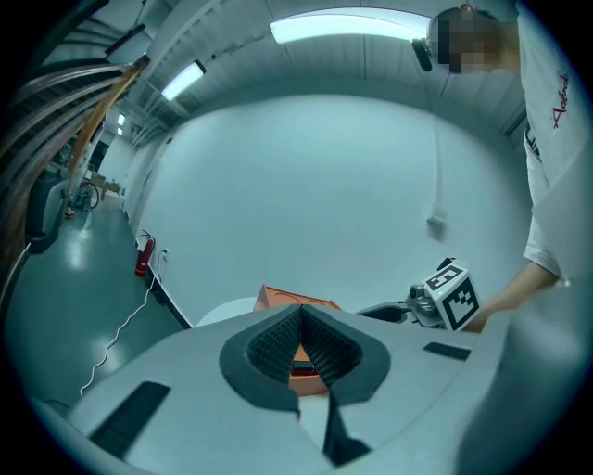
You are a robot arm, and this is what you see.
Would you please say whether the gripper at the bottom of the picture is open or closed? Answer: Closed or nearly closed, with fingertips together.
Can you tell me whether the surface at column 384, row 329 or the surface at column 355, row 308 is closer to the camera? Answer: The surface at column 384, row 329 sits closer.
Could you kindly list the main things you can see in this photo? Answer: In view are a dark gripper, an orange box, a person in a white shirt, a device with black-and-white markers, a fire extinguisher, a white cable, a pale wall and ceiling lights.
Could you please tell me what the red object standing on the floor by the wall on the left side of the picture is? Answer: It is a fire extinguisher.
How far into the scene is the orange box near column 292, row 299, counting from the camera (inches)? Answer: Around 14.4 in.
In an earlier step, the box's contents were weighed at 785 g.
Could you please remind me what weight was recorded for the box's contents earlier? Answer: The recorded weight was 785 g.
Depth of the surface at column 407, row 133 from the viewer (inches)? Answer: 24.6 in or so.
